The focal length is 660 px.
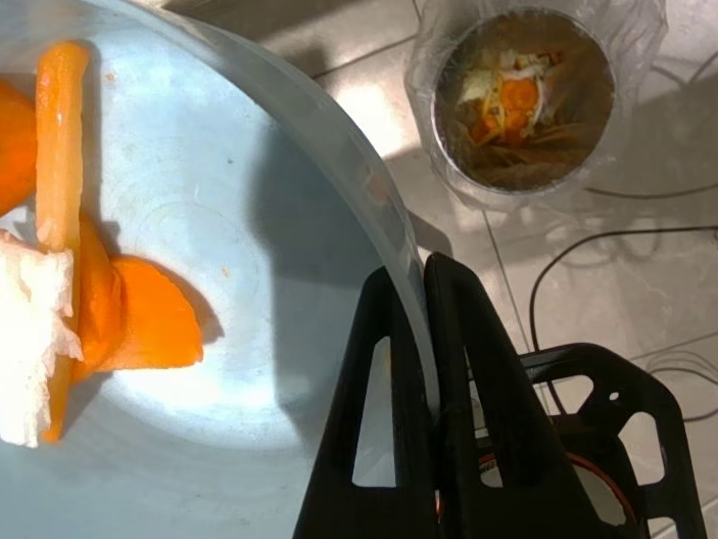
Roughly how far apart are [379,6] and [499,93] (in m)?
0.255

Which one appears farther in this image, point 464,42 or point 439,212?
point 439,212

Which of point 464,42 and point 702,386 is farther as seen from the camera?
point 702,386

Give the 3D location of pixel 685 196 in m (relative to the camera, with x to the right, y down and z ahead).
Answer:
(0.513, -0.114, 1.033)

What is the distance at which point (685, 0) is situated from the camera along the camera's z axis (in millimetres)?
960

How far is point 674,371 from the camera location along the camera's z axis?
3.655ft

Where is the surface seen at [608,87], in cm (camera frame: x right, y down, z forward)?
(26.8, -19.5, 71.5)

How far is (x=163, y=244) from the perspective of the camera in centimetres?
18.1

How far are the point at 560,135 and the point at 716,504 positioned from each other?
0.797 meters

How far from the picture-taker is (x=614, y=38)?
69.7cm

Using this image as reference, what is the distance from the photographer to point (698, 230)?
3.435 feet

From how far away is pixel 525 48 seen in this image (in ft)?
2.615

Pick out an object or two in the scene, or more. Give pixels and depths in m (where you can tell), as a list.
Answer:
- scraps [17, 272]
- trash bin [523, 103]: 0.894 m

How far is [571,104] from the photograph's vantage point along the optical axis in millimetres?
831

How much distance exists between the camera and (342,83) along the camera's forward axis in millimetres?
1028

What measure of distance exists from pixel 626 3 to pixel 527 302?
20.48 inches

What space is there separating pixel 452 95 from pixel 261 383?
0.644 m
